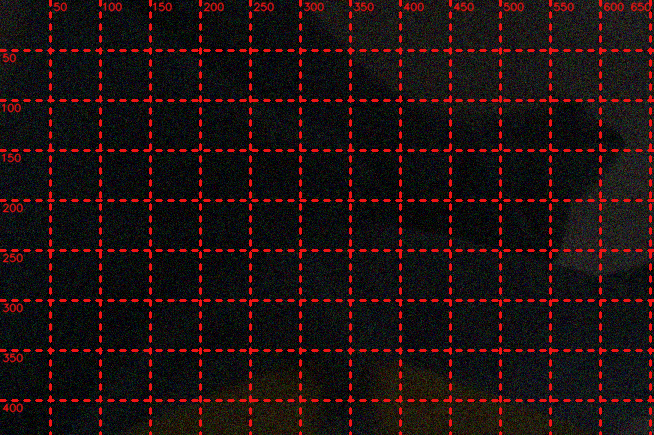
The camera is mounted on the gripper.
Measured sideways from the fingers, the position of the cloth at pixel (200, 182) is 3.5 centimeters to the left.
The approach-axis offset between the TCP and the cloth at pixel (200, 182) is 7.3 centimeters.
